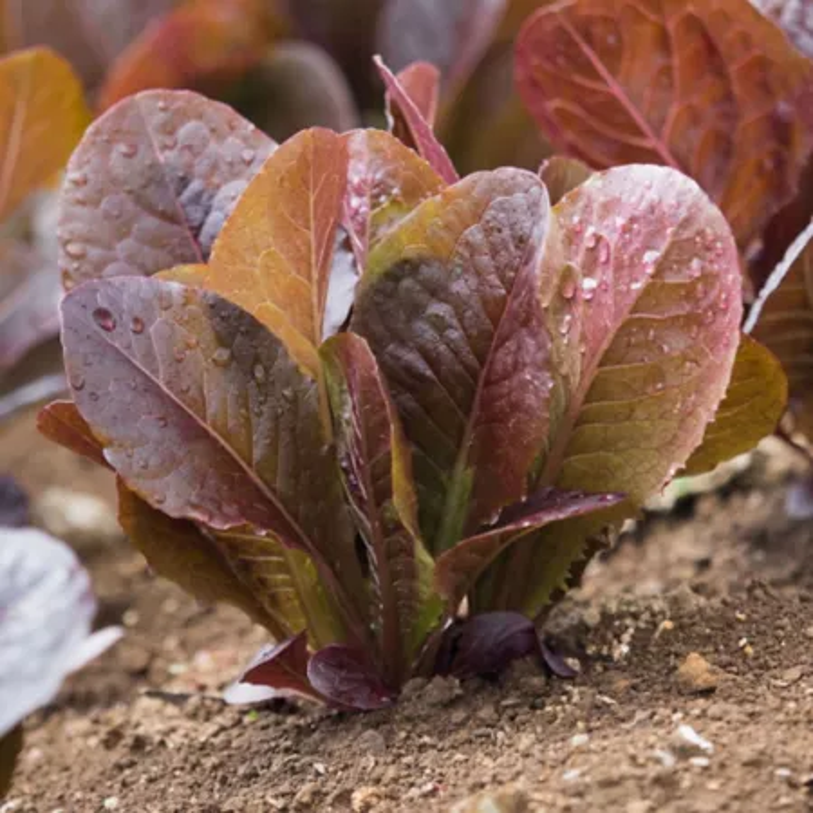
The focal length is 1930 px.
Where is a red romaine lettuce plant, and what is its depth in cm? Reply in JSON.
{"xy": [382, 376], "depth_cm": 39.0}
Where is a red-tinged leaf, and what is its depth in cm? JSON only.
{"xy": [629, 351], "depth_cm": 40.1}
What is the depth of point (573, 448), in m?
0.42
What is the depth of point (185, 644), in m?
0.58
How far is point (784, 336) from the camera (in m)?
0.47
